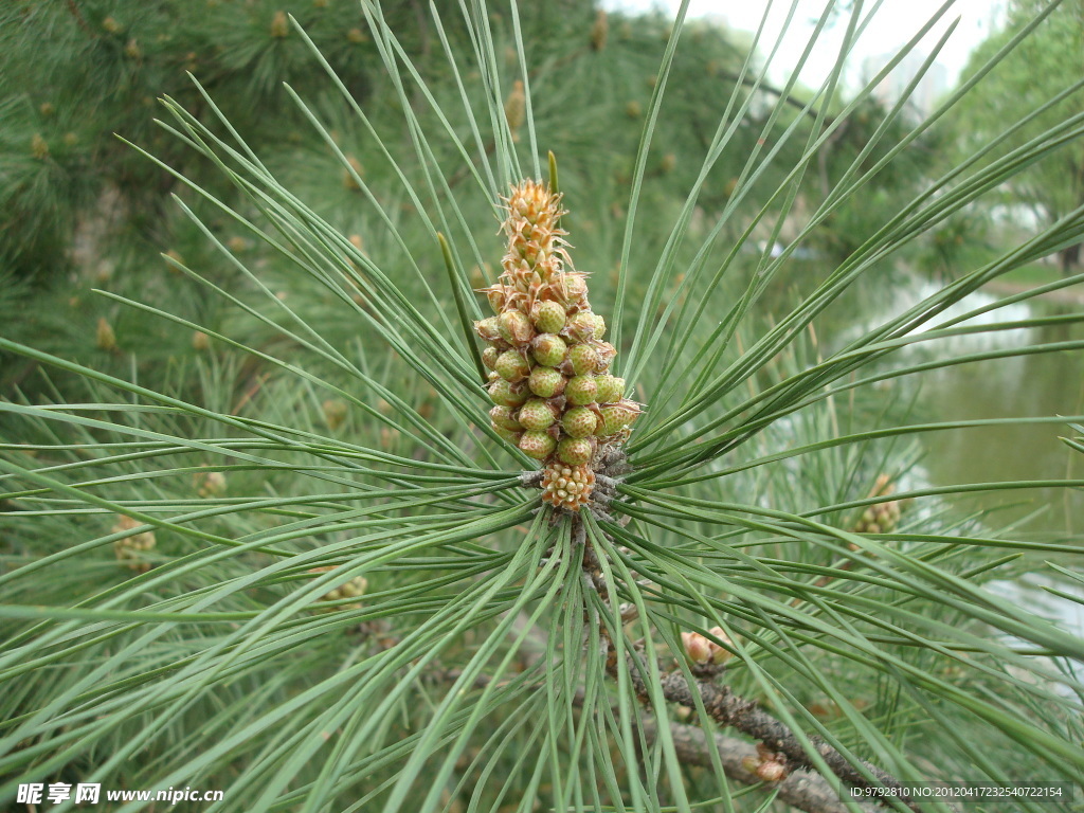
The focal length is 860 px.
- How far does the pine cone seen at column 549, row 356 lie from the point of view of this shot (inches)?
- about 6.6in
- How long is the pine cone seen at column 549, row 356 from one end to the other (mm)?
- about 66mm
